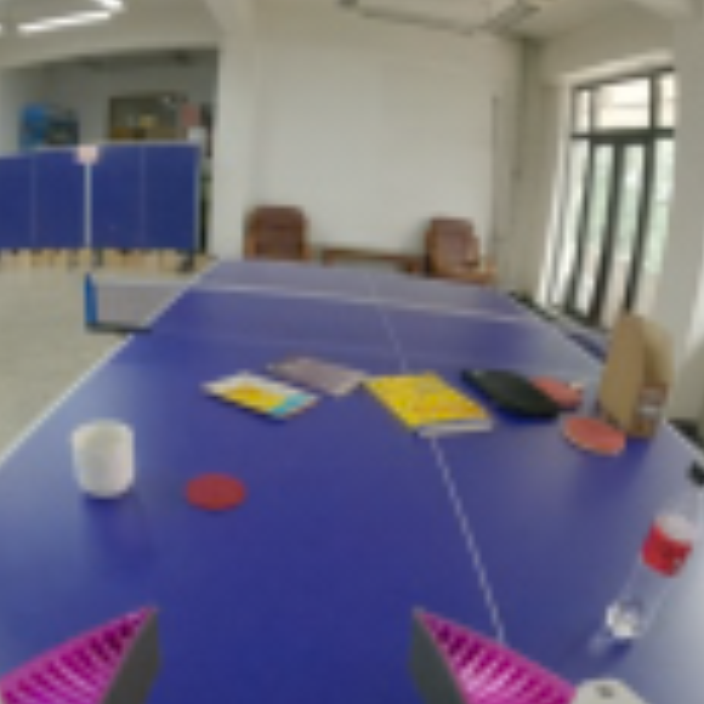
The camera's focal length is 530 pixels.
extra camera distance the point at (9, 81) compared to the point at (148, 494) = 5.1 m.
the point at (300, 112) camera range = 6.1 m.
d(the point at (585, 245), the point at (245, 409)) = 5.5 m.
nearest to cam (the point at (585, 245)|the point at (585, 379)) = The point at (585, 379).
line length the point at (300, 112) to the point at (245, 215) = 1.5 m.
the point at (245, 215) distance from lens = 6.2 m.
